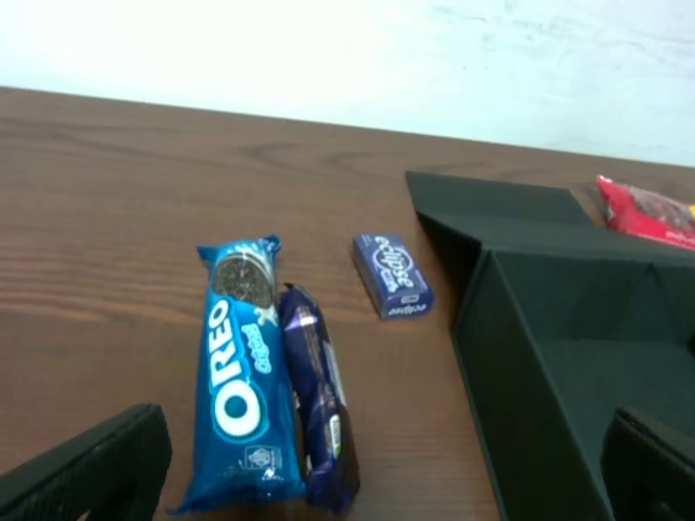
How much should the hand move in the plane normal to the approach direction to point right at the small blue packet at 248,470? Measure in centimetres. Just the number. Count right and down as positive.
(-5.9, +10.2)

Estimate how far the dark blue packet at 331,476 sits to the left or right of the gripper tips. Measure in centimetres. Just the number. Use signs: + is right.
-2.3

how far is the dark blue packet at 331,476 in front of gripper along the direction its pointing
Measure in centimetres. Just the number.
8.3

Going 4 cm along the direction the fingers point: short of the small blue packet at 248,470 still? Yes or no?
yes

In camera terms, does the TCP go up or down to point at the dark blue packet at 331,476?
down

